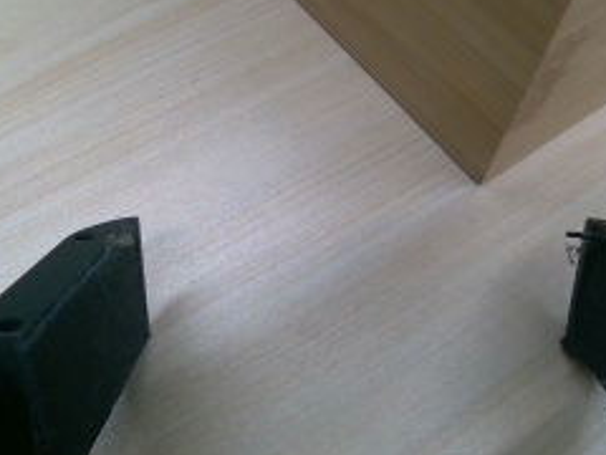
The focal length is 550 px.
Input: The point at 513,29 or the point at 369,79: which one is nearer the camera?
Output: point at 513,29
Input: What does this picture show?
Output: A close view of a pale wood-grain surface with a dark gripper finger at each side and the corner of a brown, wood-grained object at the top right.
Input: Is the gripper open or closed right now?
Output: The gripper is open, with its two fingers well apart.
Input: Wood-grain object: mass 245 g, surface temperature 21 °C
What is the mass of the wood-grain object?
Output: Its mass is 245 g.
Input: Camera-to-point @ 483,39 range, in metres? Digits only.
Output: 0.091
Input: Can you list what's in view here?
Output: Two black gripper fingers, a brown wood-grain object, a pale wood-grain surface
